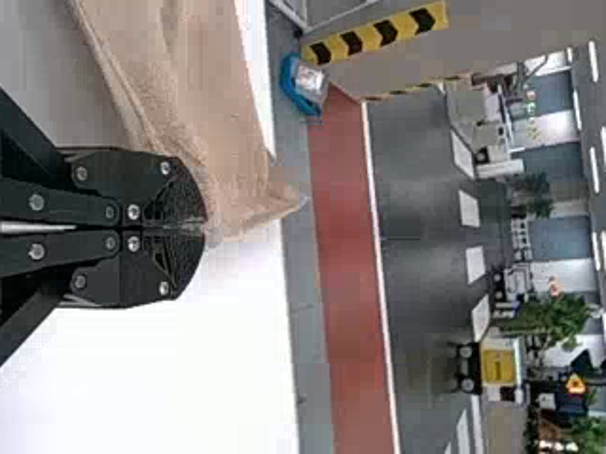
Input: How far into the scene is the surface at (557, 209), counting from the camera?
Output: I'd say 497.3 in.
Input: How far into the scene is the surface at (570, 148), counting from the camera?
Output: I'd say 472.3 in.
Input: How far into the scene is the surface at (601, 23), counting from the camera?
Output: I'd say 77.2 in.
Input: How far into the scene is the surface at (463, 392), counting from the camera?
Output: I'd say 191.7 in.
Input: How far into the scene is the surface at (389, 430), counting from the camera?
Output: I'd say 112.0 in.
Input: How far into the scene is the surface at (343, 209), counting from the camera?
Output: I'd say 102.4 in.
